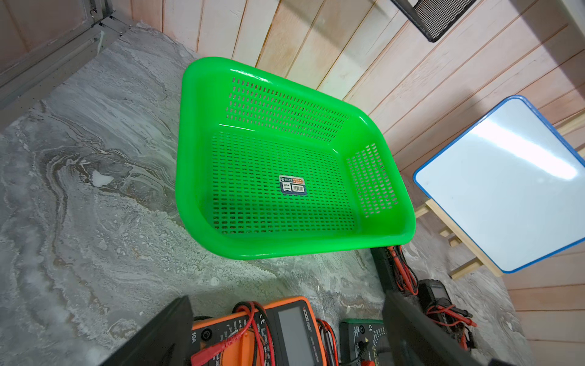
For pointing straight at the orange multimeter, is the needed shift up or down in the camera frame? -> down
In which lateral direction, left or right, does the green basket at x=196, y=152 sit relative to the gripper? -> left
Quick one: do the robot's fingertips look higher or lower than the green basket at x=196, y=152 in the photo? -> lower
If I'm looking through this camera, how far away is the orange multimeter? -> 8.9 inches
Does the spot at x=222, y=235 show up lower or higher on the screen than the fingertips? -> higher
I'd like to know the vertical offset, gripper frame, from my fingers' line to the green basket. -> up 0.8 inches
